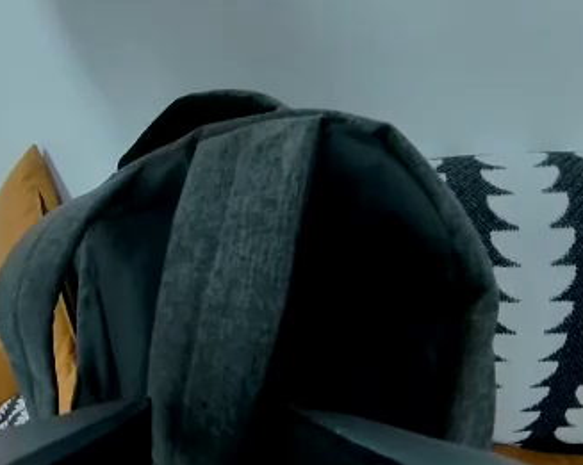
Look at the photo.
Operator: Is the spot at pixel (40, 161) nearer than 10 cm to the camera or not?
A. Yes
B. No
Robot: B
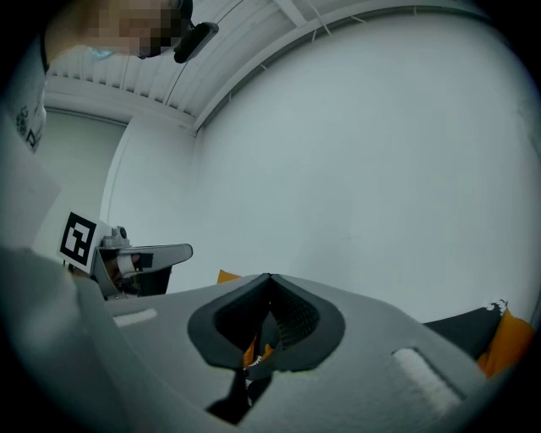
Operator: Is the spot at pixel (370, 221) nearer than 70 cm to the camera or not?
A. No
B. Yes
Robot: B
